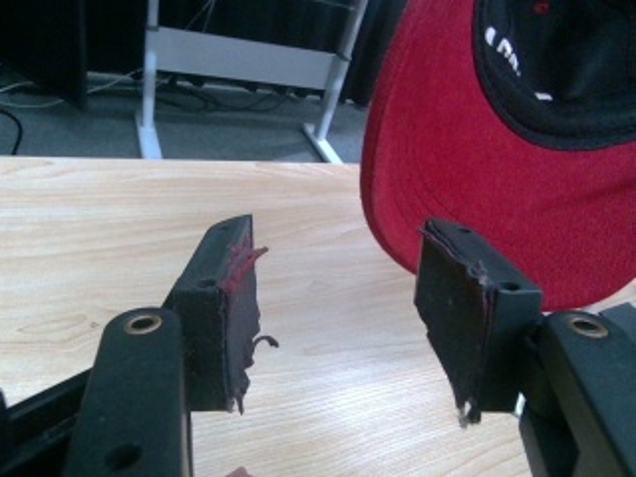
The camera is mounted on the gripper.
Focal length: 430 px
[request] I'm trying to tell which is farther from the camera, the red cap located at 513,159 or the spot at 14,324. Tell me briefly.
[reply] The spot at 14,324, it's more distant.
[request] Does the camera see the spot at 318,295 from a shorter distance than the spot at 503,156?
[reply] nope
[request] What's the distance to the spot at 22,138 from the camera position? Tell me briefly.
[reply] Estimated at 138.4cm.
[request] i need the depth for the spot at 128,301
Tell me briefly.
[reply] It's roughly 28.4cm from the lens.
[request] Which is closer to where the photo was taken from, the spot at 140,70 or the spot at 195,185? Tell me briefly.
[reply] Looks like the spot at 195,185.
